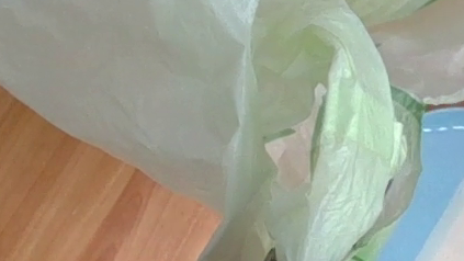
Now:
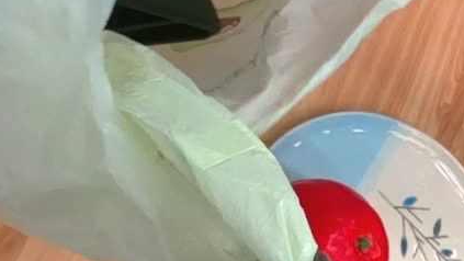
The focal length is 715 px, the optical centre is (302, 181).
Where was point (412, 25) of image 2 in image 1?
out of view
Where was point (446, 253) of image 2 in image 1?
out of view
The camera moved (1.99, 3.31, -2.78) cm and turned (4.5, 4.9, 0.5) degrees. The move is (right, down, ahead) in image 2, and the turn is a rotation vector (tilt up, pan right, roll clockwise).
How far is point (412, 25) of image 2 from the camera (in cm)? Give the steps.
Same point in image 1: out of view, so can't triangulate
Depth by eye ≈ 51.1 cm
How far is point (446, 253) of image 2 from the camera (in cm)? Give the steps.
Same point in image 1: out of view, so can't triangulate
Depth by eye ≈ 46.8 cm
